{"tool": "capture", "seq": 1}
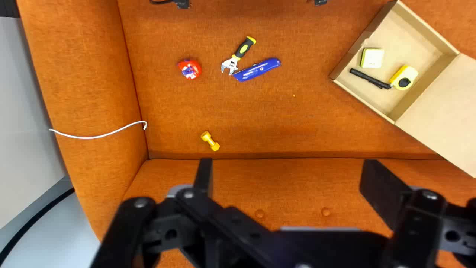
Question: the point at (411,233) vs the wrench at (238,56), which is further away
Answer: The wrench at (238,56), by depth.

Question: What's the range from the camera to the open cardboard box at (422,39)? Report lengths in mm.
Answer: Maybe 775 millimetres.

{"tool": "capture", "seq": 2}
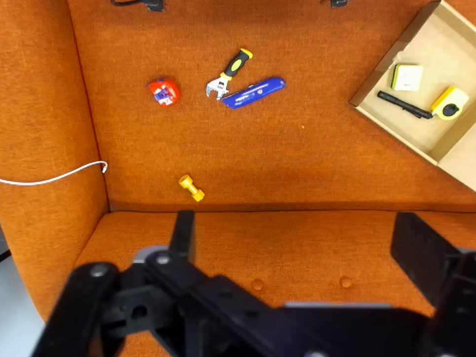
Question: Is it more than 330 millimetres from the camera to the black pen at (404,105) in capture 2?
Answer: Yes

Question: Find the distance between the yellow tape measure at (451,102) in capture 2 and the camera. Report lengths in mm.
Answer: Around 792 millimetres.

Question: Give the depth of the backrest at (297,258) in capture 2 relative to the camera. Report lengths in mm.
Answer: 754 millimetres or so.

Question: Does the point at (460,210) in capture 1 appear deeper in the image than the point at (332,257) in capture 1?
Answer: Yes

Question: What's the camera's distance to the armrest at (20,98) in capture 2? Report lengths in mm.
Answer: About 677 millimetres.

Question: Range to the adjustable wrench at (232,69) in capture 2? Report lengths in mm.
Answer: 767 millimetres from the camera.

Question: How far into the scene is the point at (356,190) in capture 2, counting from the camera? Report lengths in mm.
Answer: 898 millimetres, roughly.

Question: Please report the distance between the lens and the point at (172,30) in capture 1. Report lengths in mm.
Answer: It's 765 millimetres away.

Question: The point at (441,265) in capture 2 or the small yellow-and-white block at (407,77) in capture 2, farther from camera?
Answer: Looks like the small yellow-and-white block at (407,77) in capture 2.

